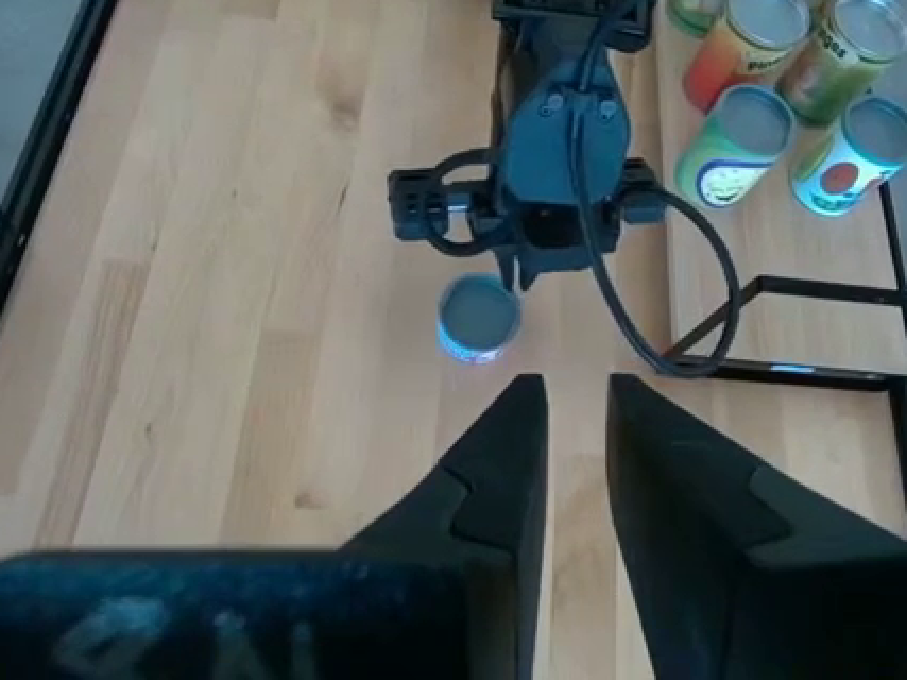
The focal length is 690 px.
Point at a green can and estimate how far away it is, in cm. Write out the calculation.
Position in the image: (742, 141)
Edges: (704, 126), (766, 171)
Span in pixels = √((766 - 704)² + (171 - 126)²) = 77 px
Physical span ≈ 5.8 cm
Distance from the camera = focal length × physical span / span in pixels = 690 × 5.8 / 77 = 52.0 cm
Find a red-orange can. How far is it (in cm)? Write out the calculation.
Position in the image: (755, 35)
Edges: (714, 24), (774, 71)
Span in pixels = √((774 - 714)² + (71 - 24)²) = 76 px
Physical span ≈ 6.2 cm
Distance from the camera = focal length × physical span / span in pixels = 690 × 6.2 / 76 = 56.3 cm
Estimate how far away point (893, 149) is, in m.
0.528
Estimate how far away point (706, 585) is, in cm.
6.5
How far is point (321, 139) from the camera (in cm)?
60.8
